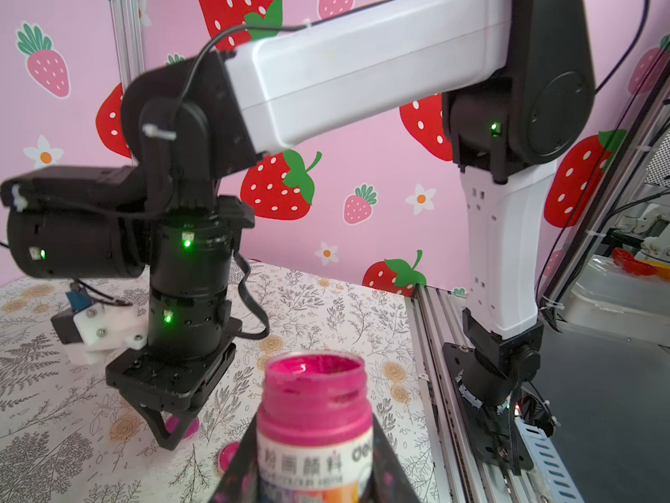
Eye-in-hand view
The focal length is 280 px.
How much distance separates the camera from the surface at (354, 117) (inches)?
Approx. 7.3 inches.

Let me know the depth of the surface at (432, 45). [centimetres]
Approx. 18.2 centimetres.

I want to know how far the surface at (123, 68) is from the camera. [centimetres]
Approx. 57.2 centimetres.

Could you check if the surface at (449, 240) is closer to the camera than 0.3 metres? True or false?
False.

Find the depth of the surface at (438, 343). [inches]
Approx. 20.1 inches.

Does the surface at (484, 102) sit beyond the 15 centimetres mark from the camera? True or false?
True.

